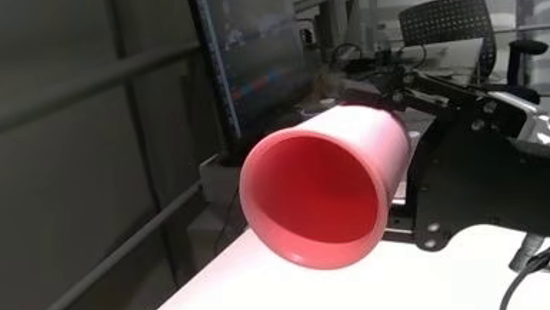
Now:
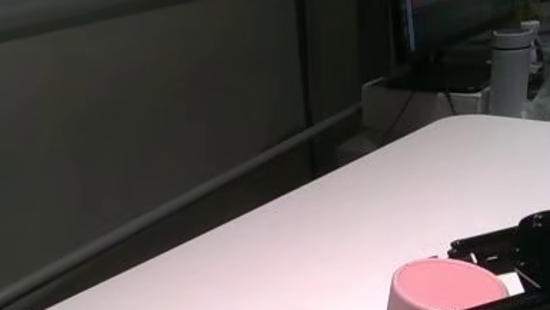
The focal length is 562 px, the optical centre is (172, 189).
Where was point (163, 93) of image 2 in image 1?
[13, 203]
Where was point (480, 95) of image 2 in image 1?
hidden
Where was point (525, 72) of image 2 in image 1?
hidden
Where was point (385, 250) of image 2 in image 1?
out of view
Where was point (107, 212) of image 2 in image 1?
out of view
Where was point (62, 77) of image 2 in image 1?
out of view
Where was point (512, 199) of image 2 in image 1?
[348, 282]
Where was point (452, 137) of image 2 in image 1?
hidden
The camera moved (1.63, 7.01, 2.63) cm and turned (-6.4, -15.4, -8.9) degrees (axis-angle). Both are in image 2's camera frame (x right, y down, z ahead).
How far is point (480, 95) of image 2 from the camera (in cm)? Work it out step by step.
In image 1: hidden, so can't triangulate
Estimated depth ≈ 109.0 cm
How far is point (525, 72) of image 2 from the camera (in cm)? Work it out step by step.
In image 1: hidden, so can't triangulate
Estimated depth ≈ 102.0 cm
